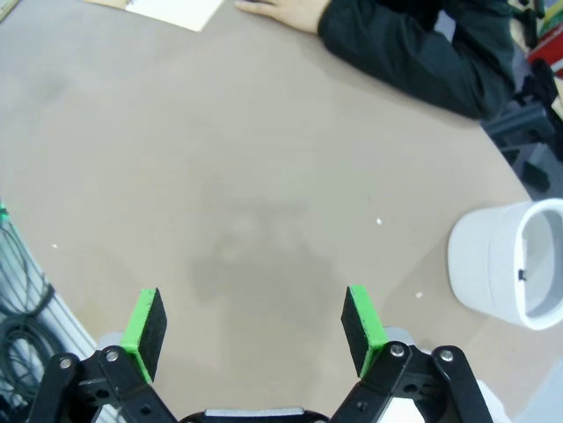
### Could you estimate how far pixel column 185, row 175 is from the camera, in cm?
approximately 36.8cm

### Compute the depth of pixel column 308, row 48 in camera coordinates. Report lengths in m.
approximately 0.381m

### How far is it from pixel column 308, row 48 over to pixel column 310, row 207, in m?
approximately 0.211m

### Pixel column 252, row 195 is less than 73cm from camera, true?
yes

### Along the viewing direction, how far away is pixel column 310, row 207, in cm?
approximately 37.2cm

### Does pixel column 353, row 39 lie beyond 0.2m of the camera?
yes

